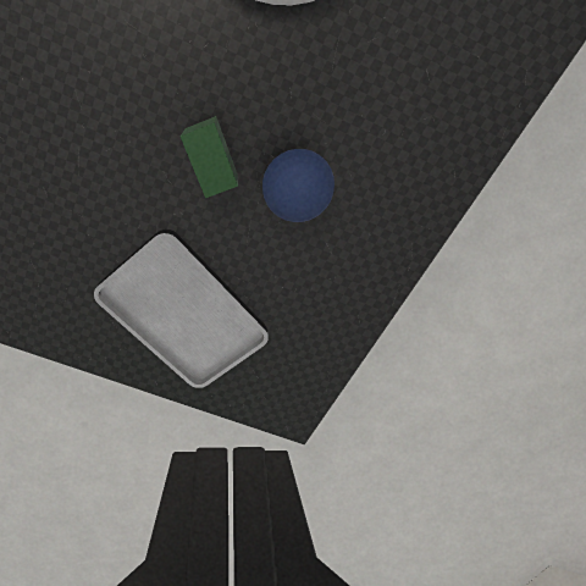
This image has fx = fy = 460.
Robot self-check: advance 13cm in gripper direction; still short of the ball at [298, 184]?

Yep.

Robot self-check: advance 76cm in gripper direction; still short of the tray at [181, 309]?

Nope.

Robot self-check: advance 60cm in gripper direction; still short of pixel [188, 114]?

Nope.

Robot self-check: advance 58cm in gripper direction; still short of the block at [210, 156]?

Nope.

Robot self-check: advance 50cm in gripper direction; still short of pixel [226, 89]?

Nope.

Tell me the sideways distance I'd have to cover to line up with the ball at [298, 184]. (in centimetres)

5.2cm right.

